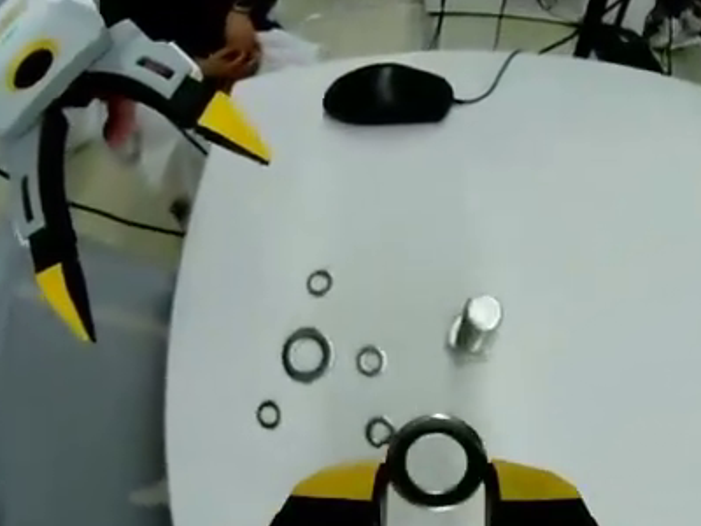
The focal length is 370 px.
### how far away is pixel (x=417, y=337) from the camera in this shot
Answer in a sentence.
The depth is 229 mm.

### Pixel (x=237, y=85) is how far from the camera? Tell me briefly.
About 383 mm.

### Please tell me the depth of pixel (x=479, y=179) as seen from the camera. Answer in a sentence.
The camera is 265 mm from pixel (x=479, y=179).

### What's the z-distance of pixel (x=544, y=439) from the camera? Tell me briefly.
Looks like 185 mm.

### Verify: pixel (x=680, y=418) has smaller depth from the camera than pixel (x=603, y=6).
Yes.

